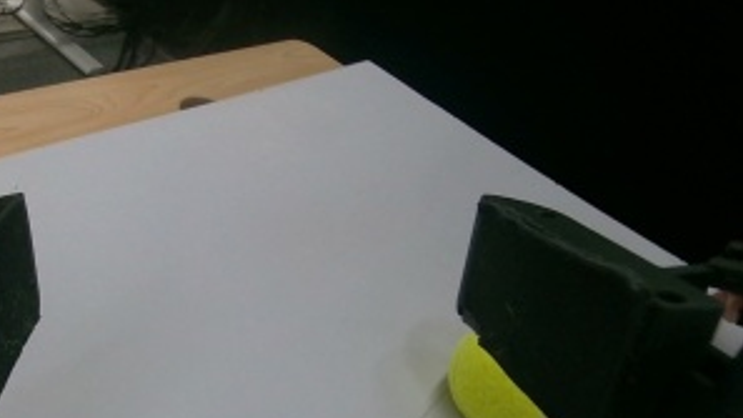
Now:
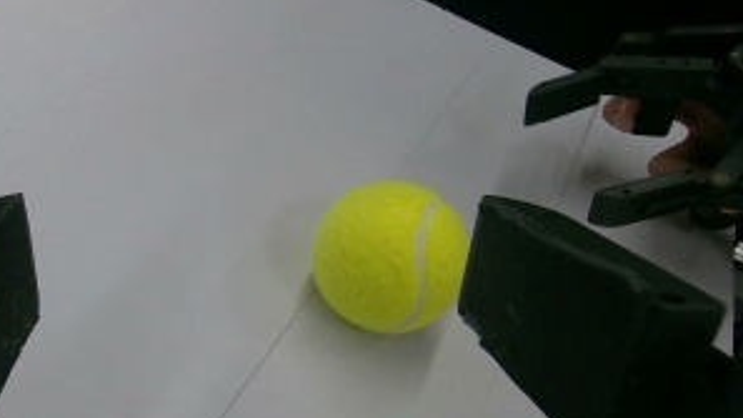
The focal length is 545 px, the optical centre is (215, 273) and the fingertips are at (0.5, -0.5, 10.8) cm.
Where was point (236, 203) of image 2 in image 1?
[384, 313]
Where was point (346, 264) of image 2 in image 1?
[485, 376]
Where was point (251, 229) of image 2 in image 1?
[395, 335]
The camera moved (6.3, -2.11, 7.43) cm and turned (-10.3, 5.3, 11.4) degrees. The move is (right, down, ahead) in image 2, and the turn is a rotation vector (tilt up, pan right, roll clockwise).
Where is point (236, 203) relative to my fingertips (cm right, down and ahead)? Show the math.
Same point in image 1: (384, 313)
Lens distortion: small
Without the rotation = (384, 313) rotated by (10.3, -5.3, -11.4) degrees = (326, 187)
Shift in x = 326 - 236 = 90 px
Pixels from centre = 326 - 215 = 111 px
Depth = (focal length * move right - pixels from centre * move ahead) / shift = (545 * 6.3 - 111 * 7.43) / 90 = (3433.5 - 824.73) / 90 = 2608.77 / 90 = 29.0 cm
Right of the camera = (x - centre x) * depth / focal length = (236 - 215) * 29.0 / 545 = 1.1 cm
Down from the camera = (y - centre y) * depth / focal length = (203 - 273) * 29.0 / 545 = -3.7 cm
From the fingertips = (right, down, depth) - fingertips = (1.1, -3.7, 29.0) - (0.5, -0.5, 10.8) = (0.6, -3.2, 18.2) cm
Would closing now pinch that exact spot? no
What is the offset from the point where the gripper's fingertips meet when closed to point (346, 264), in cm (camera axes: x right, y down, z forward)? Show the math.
Same point in image 1: (485, 376)
Lens distortion: small
Without the rotation = (485, 376) rotated by (10.3, -5.3, -11.4) degrees = (428, 228)
Shift in x = 428 - 346 = 82 px
Pixels from centre = 428 - 215 = 213 px
Depth = (focal length * move right - pixels from centre * move ahead) / shift = (545 * 6.3 - 213 * 7.43) / 82 = (3433.5 - 1582.59) / 82 = 1850.91 / 82 = 22.6 cm
Right of the camera = (x - centre x) * depth / focal length = (346 - 215) * 22.6 / 545 = 5.4 cm
Down from the camera = (y - centre y) * depth / focal length = (264 - 273) * 22.6 / 545 = -0.4 cm
From the fingertips = (right, down, depth) - fingertips = (5.4, -0.4, 22.6) - (0.5, -0.5, 10.8) = (4.9, 0.1, 11.8) cm
Would closing now pinch that exact spot? no
